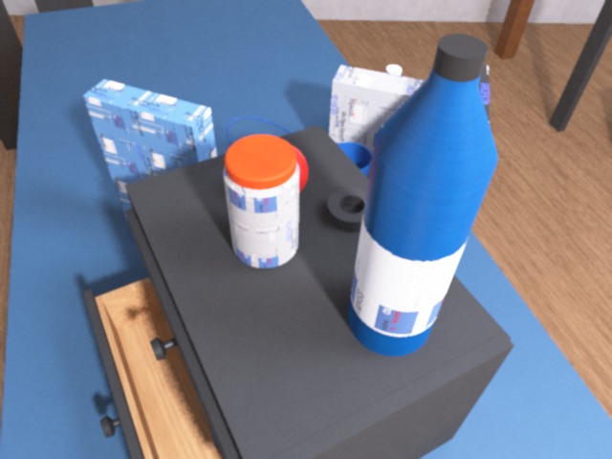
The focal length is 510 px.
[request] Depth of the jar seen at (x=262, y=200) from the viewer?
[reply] 19.4 inches
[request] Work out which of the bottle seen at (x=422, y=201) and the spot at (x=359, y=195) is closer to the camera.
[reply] the bottle seen at (x=422, y=201)
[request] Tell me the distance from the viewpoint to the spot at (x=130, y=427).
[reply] 23.6 inches
